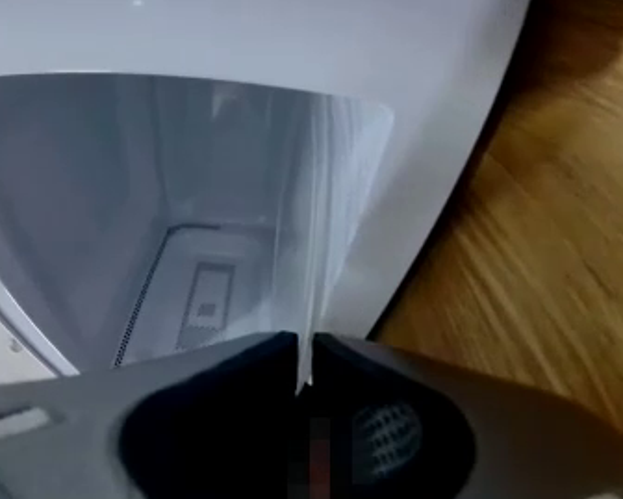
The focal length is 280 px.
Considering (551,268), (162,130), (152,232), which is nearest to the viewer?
(551,268)

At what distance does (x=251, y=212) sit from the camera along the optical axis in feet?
1.368

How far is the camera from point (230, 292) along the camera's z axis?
0.376 m

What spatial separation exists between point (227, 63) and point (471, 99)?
66mm

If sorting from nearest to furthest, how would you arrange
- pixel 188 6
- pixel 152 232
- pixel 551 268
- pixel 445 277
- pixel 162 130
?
pixel 188 6 < pixel 551 268 < pixel 445 277 < pixel 162 130 < pixel 152 232

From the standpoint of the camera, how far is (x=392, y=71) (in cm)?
5.8

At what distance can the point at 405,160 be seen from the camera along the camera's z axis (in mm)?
76

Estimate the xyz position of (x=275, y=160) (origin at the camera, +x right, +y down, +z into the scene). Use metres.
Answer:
(-0.048, -0.116, 0.351)

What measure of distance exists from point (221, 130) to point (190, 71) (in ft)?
0.948

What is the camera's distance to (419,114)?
0.066 metres

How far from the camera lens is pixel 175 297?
34.4 centimetres

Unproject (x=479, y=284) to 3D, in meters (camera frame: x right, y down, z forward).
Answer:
(0.061, 0.014, 0.095)

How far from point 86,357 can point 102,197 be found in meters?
0.146

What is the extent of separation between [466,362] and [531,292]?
40 millimetres

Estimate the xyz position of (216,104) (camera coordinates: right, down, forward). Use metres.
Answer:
(-0.113, -0.166, 0.287)

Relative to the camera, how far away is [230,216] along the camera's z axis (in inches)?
16.42

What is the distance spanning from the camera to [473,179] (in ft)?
0.311

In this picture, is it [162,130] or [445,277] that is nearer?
[445,277]

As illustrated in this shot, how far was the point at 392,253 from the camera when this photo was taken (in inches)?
4.04

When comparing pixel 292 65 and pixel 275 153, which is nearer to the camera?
pixel 292 65

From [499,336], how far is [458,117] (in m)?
0.071

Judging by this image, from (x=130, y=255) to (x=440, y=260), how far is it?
12.73 inches
